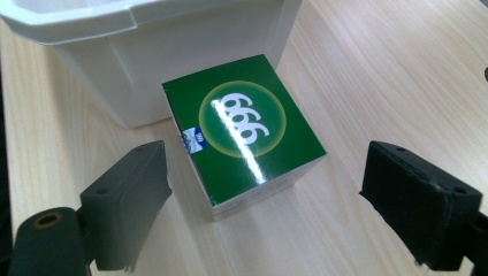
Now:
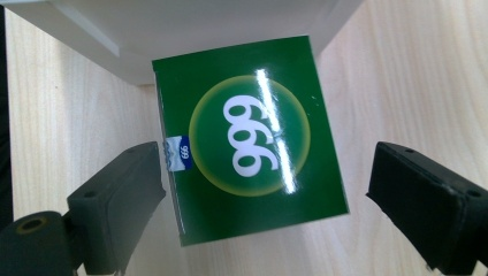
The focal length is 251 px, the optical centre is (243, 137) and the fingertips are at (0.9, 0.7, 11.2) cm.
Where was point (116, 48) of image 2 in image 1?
[131, 82]
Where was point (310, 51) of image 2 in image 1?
[269, 63]
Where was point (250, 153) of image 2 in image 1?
[247, 128]
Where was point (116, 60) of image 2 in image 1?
[128, 95]
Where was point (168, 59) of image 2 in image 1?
[174, 80]
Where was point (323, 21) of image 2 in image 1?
[270, 47]
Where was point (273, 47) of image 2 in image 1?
[245, 63]
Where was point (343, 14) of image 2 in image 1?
[282, 42]
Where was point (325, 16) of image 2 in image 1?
[269, 43]
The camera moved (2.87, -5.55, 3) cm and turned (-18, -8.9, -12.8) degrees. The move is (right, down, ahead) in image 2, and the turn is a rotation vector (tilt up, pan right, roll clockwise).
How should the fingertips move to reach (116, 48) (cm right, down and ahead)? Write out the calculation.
Match in image 1: (131, 82)
Lens distortion: small
Corrected for the turn = (131, 82) rotated by (18, 8.9, 12.8) degrees = (188, -26)
Disparity in y = -26 − 48 = -74 px
Pixels from centre = -26 − 137 = -163 px
Depth = (focal length × move down − pixels from centre × move ahead) / disparity = (251 × (-5.55) − (-163) × 3) / (-74) = (-1393.05 − (-489)) / (-74) = -904.05 / (-74) = 12.2 cm
Right of the camera = (x − centre x) × depth / focal length = (116 − 243) × 12.2 / 251 = -6.2 cm
Down from the camera = (y − centre y) × depth / focal length = (48 − 137) × 12.2 / 251 = -4.3 cm
Offset = (right, down, depth) − fingertips = (-6.2, -4.3, 12.2) − (0.9, 0.7, 11.2) = (-7.1, -5.0, 1.0) cm
Would the fingertips close on that exact spot? no
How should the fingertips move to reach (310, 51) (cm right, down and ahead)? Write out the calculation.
Match in image 1: (269, 63)
Lens distortion: small
Corrected for the turn = (269, 63) rotated by (18, 8.9, 12.8) degrees = (346, -25)
Disparity in y = -25 − 51 = -76 px
Pixels from centre = -25 − 137 = -162 px
Depth = (focal length × move down − pixels from centre × move ahead) / disparity = (251 × (-5.55) − (-162) × 3) / (-76) = (-1393.05 − (-486)) / (-76) = -907.05 / (-76) = 11.9 cm
Right of the camera = (x − centre x) × depth / focal length = (310 − 243) × 11.9 / 251 = 3.2 cm
Down from the camera = (y − centre y) × depth / focal length = (51 − 137) × 11.9 / 251 = -4.1 cm
Offset = (right, down, depth) − fingertips = (3.2, -4.1, 11.9) − (0.9, 0.7, 11.2) = (2.3, -4.8, 0.7) cm
Would the fingertips close on that exact spot? no
